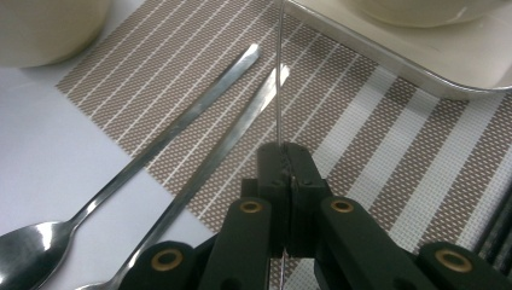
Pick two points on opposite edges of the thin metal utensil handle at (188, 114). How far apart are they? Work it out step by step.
True size ~ 13.4 cm
Edge pixels: (74, 226), (259, 47)
Size in pixels = sqrt((259 - 74)**2 + (226 - 47)**2) = 257 px
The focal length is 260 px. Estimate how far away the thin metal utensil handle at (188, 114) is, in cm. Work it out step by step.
Distance = focal length * true size / size in pixels = 260 * 13.4 / 257 = 13.6 cm
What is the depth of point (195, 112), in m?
0.142
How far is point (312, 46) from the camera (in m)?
0.147
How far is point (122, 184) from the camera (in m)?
0.134
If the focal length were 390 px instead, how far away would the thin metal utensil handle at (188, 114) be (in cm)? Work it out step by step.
Distance = focal length * true size / size in pixels = 390 * 13.4 / 257 = 20.3 cm
